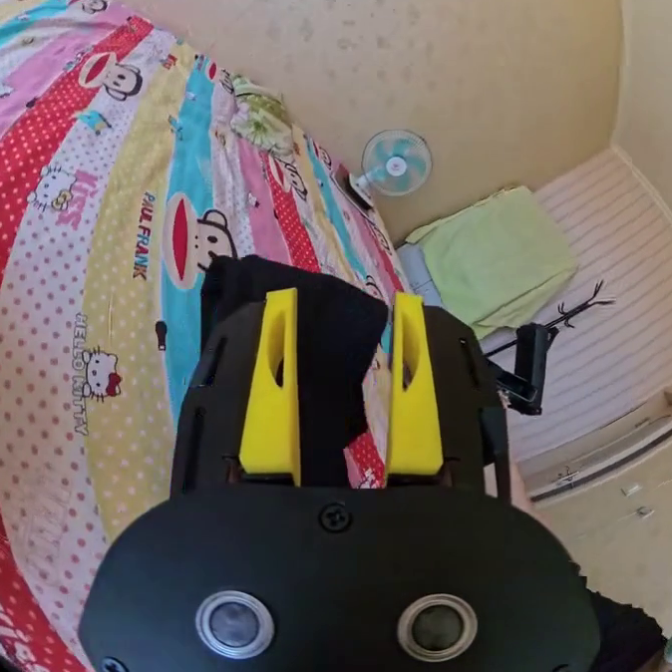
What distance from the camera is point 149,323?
31.4 centimetres

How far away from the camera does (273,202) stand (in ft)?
2.27

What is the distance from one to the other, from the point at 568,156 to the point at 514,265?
1159 millimetres

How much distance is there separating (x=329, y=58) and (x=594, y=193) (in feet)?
7.84

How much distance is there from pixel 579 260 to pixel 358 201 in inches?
74.51

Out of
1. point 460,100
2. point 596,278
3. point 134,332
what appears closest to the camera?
point 134,332

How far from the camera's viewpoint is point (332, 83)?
90.3 centimetres

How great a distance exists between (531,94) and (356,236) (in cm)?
147.5

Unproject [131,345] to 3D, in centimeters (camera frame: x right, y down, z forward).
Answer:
(-24.1, 1.8, 28.4)

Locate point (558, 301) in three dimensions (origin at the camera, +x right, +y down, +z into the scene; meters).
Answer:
(1.733, -0.217, 1.758)

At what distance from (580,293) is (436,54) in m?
1.98

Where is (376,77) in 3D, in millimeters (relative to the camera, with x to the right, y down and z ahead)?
(168, -1140, 900)

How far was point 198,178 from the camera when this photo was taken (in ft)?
1.58

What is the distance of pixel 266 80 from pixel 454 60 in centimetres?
88.4

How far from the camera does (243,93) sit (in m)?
0.73

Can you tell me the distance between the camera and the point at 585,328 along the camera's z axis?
5.447 ft

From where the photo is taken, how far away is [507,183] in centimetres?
174.6

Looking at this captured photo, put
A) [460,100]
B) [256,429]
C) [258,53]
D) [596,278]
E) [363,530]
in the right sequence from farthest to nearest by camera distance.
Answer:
[596,278] → [460,100] → [258,53] → [256,429] → [363,530]

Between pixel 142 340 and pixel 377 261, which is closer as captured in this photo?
pixel 142 340

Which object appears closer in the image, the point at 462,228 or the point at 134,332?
the point at 134,332

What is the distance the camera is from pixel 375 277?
100.2 centimetres

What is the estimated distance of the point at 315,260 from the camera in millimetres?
723

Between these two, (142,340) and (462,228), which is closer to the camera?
(142,340)
